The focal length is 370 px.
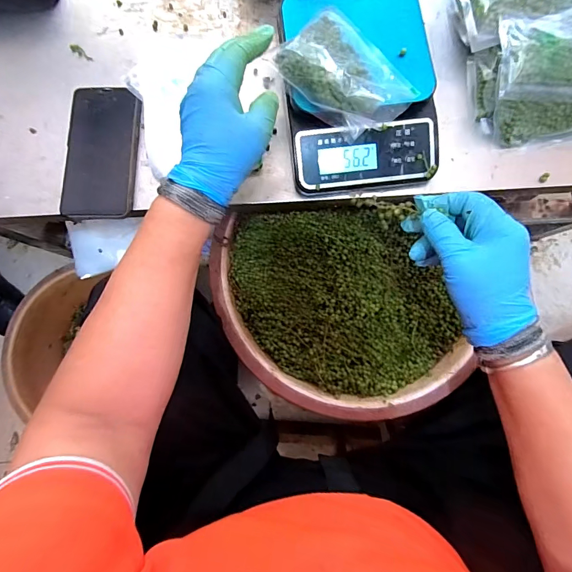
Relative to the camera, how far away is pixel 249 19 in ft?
1.396

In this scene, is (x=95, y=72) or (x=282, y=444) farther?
(x=282, y=444)

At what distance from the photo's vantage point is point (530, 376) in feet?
0.928

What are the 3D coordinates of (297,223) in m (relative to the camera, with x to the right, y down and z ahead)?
(0.014, -0.082, 0.473)

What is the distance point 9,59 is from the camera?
413 mm

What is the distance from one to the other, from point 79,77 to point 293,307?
0.379 meters

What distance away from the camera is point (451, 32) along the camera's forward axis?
0.422 metres

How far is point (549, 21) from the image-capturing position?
0.375m

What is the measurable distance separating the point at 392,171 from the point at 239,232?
0.204m

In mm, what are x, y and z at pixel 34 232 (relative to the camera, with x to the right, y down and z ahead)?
(-392, -84, 559)

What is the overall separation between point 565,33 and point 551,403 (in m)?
0.368

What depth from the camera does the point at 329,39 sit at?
34.5cm

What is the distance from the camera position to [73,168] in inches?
15.50

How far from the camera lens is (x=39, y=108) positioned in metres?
0.408

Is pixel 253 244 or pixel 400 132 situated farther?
pixel 253 244

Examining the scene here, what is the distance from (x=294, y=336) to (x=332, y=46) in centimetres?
32.6

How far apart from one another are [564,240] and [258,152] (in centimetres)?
86.7

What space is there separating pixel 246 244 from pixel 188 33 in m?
0.265

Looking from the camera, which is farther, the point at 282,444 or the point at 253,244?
the point at 282,444

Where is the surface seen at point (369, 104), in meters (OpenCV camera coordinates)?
(0.079, -0.173, 0.342)

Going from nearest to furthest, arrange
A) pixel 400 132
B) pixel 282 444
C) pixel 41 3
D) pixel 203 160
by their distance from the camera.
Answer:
pixel 203 160
pixel 400 132
pixel 41 3
pixel 282 444

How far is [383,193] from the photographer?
0.398 metres

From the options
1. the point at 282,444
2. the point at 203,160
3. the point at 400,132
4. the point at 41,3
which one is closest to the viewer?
the point at 203,160
